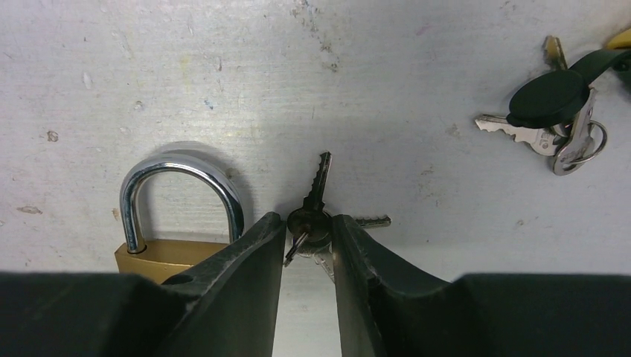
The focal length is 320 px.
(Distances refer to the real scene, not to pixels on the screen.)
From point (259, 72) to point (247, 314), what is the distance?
9.0 centimetres

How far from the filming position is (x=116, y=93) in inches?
5.06

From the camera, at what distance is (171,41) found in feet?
0.392

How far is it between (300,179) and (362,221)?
3.6 centimetres

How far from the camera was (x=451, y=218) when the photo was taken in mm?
152

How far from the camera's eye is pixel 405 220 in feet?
0.501

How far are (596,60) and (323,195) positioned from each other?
109 millimetres

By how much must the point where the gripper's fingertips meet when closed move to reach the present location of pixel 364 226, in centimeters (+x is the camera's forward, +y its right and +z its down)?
(0.3, 2.7, 0.5)

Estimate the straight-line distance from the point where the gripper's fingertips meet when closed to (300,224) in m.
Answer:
0.004

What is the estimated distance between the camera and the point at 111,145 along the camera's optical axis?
0.454 feet

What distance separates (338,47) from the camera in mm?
119

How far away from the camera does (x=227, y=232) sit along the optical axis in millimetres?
157

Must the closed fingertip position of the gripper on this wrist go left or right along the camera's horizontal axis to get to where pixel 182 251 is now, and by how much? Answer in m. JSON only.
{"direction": "left", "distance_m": 0.059}

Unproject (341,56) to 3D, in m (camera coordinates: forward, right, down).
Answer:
(0.121, 0.010, -0.046)

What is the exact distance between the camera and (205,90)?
127 millimetres

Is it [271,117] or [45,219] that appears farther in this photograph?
[45,219]

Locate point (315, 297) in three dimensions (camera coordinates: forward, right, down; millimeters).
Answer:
(175, 1, 65)

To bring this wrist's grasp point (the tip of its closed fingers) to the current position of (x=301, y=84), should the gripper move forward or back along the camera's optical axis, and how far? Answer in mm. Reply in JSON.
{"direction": "back", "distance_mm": 24}

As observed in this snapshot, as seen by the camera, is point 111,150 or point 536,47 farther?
point 111,150

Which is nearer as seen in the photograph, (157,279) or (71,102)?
(71,102)

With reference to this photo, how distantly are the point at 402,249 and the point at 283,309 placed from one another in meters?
0.075

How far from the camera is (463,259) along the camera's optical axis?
0.162 metres

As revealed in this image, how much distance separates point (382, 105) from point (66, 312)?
11.8 centimetres

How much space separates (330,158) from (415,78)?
0.046m

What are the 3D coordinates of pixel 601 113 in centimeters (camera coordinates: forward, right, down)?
(12.8, 11.6, -2.6)
